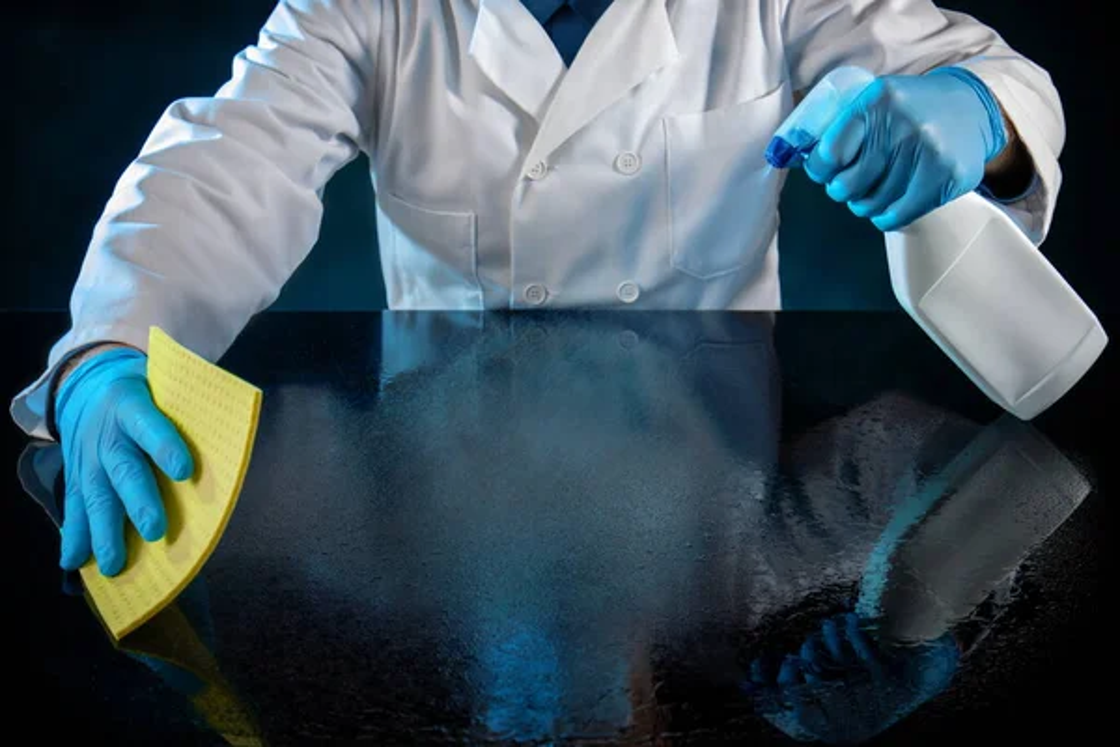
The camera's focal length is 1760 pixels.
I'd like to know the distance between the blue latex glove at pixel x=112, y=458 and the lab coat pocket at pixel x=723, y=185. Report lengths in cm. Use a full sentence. Measured point to point, the blue latex glove at pixel x=112, y=458 and the lab coat pocket at pixel x=723, y=185 are 84 centimeters apart.
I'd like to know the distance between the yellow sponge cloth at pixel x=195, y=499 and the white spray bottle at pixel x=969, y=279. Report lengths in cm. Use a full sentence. Measured point to point, the yellow sponge cloth at pixel x=195, y=499 and the white spray bottle at pixel x=969, y=279 are 63 centimeters apart.
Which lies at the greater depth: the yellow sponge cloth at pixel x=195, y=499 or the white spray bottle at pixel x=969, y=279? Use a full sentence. In this photo, of the yellow sponge cloth at pixel x=195, y=499 and the white spray bottle at pixel x=969, y=279, the more distant one is the white spray bottle.
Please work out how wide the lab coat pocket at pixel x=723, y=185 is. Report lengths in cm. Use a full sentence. The real width of the lab coat pocket at pixel x=723, y=185 is roughly 12 centimeters.
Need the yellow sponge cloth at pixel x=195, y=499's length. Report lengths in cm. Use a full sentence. Along its longest axis, the yellow sponge cloth at pixel x=195, y=499 measures 17 centimeters.
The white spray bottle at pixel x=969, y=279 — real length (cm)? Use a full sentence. Physically, the white spray bottle at pixel x=969, y=279 is about 30 centimeters in length.
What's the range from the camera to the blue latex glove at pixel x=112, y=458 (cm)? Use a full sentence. From the viewpoint of this photo, the blue latex glove at pixel x=112, y=458 is 113 centimeters away.
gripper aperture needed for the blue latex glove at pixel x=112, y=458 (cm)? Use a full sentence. Side to side, the width of the blue latex glove at pixel x=112, y=458 is about 8 centimeters.
